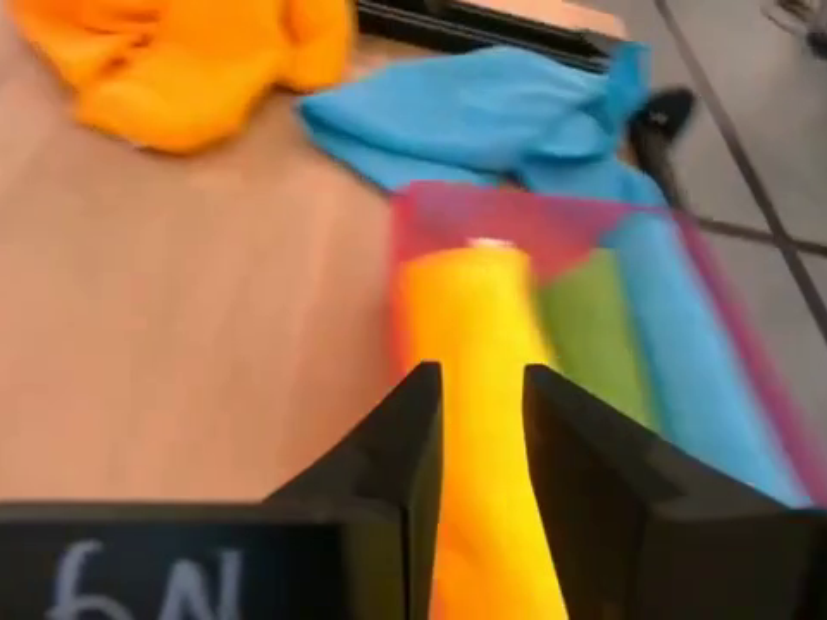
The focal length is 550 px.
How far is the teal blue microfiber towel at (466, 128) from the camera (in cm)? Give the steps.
Actual size ≈ 24.5 cm
Opposite edges: (309, 132), (626, 124)
Size in the image = √((626 - 309)² + (132 - 124)²) = 317 px
Distance = focal length × actual size / size in the image = 550 × 24.5 / 317 = 42.5 cm
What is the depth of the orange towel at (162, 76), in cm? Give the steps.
Actual size ≈ 19.7 cm
Opposite edges: (62, 76), (341, 76)
Size in the image = 341 - 62 = 279 px
Distance = focal length × actual size / size in the image = 550 × 19.7 / 279 = 38.8 cm
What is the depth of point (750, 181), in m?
2.235
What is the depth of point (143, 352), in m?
0.279
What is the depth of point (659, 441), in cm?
7.2
